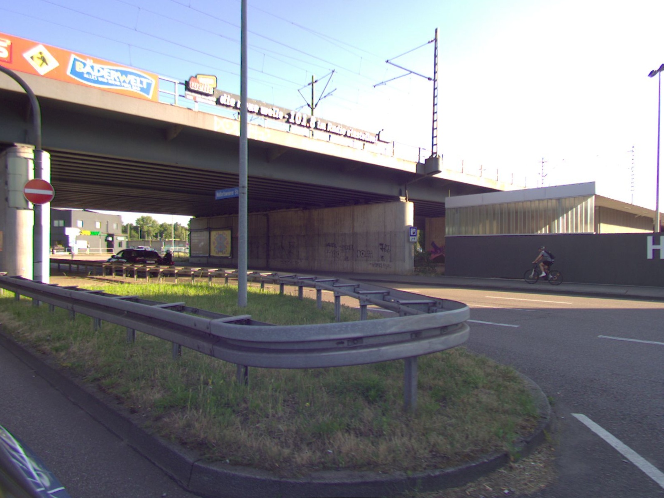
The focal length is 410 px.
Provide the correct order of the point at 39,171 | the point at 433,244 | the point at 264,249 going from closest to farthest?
the point at 39,171 < the point at 264,249 < the point at 433,244

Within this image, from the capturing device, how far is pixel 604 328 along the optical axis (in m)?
8.53

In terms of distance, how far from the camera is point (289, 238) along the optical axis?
3440 centimetres

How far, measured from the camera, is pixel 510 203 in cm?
2260

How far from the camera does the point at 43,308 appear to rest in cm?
828

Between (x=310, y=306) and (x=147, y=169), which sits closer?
(x=310, y=306)

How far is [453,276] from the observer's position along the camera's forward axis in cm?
2496

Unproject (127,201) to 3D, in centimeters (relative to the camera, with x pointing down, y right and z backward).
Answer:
(-344, -1509, -3139)

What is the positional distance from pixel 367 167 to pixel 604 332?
18.6 meters

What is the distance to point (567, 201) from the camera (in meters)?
20.6

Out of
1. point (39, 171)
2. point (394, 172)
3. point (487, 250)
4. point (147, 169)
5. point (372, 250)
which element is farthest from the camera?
point (372, 250)

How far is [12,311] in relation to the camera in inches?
344

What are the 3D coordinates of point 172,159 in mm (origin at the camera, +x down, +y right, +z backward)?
(-3833, -7003, -18536)

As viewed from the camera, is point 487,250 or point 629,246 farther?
point 487,250

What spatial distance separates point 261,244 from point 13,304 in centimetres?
2662

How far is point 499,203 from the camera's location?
23088 mm

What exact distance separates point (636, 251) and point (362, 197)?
1584 centimetres

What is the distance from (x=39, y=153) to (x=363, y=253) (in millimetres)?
19130

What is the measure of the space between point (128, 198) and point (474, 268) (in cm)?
2378

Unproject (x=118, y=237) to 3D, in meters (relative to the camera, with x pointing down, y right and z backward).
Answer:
(-2.20, -40.17, -80.14)

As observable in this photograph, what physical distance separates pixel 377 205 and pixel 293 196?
5.81 metres

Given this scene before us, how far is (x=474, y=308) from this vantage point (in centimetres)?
1193

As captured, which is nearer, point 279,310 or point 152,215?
point 279,310
